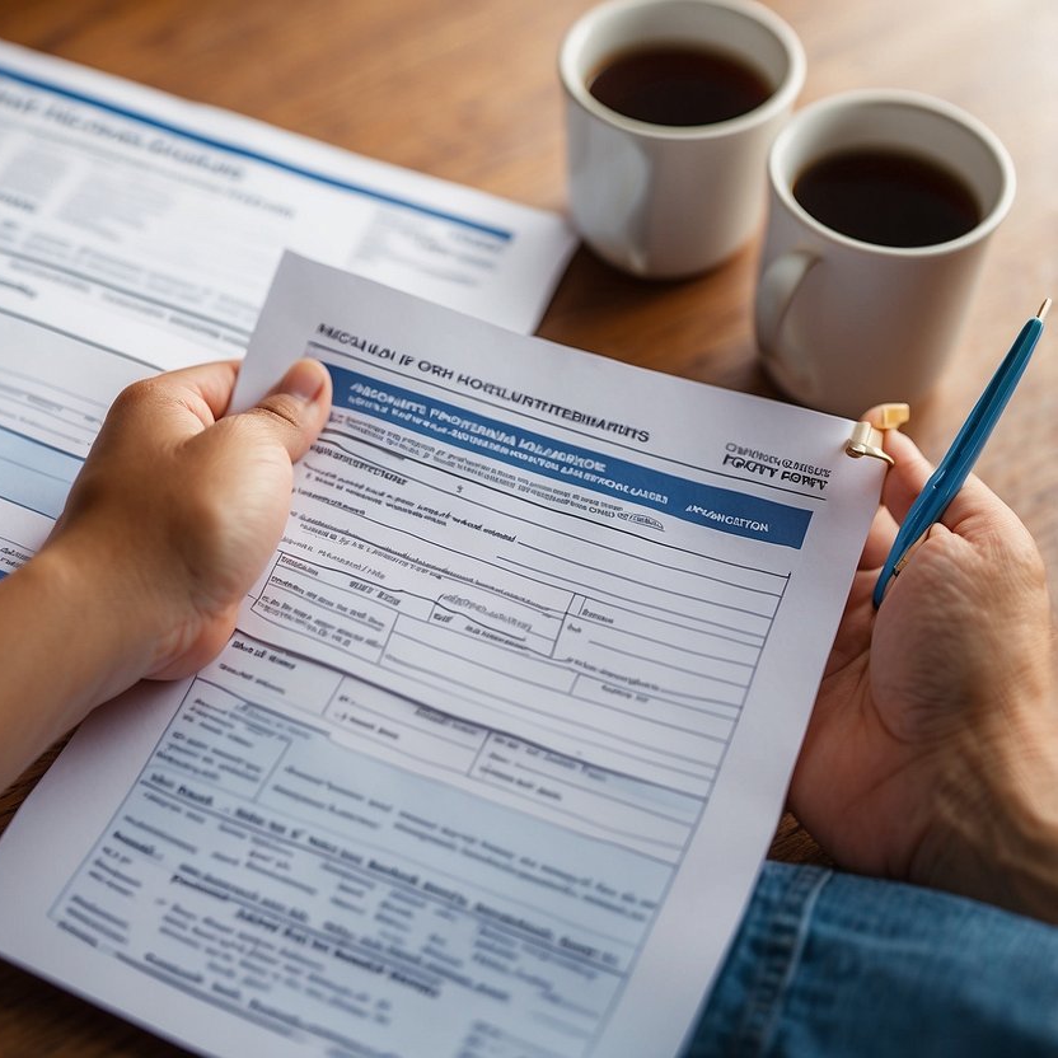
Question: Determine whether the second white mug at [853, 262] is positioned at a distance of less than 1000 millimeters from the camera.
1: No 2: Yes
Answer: 2

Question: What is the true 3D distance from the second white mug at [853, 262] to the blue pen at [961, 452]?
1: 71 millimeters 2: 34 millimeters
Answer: 1

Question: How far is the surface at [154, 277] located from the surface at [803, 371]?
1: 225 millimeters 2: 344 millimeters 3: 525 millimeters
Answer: 1

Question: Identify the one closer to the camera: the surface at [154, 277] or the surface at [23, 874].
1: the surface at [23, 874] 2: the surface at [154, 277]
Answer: 1

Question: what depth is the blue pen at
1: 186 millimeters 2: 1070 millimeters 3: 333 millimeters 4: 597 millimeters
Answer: 4

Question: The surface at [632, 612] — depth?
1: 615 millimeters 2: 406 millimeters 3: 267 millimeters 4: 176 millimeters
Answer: 1

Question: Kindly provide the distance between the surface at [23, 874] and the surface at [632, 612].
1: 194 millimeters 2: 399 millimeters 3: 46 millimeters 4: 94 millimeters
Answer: 1

